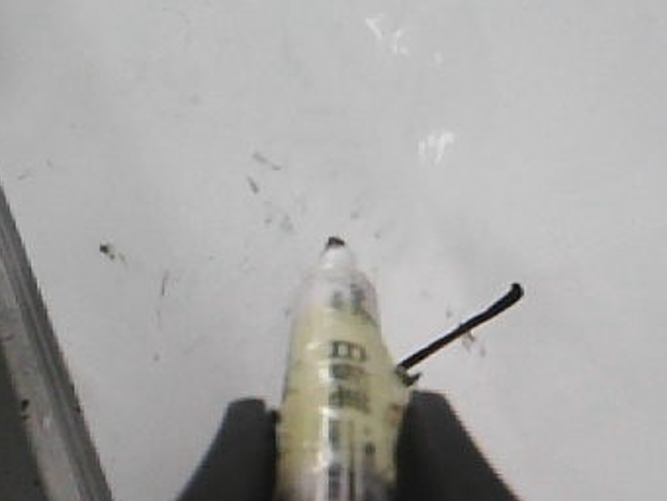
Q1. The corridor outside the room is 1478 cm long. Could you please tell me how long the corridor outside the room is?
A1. The corridor outside the room is 1478 cm long.

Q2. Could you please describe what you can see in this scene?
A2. A dark gripper is holding a marker-like object wrapped in pale yellow material with dark printing, its dark tip pointing at a smudged white surface. A short black line runs diagonally to the right of it. A grey edge or frame is visible at the lower left.

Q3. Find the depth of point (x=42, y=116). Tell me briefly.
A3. The camera sees point (x=42, y=116) at a depth of 335 millimetres.

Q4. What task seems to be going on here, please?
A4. Drawing on a white surface

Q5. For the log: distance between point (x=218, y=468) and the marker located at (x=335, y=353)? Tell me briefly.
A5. Straight-line distance, point (x=218, y=468) to the marker located at (x=335, y=353): 24 millimetres.

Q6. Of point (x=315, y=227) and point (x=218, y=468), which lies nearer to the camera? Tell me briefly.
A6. In the depth comparison of point (x=315, y=227) and point (x=218, y=468), the closer one is point (x=218, y=468).

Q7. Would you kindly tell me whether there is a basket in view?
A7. No, there is no basket in view.

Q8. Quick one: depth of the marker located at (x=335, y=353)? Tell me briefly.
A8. The marker located at (x=335, y=353) appears at a camera distance of 113 millimetres.

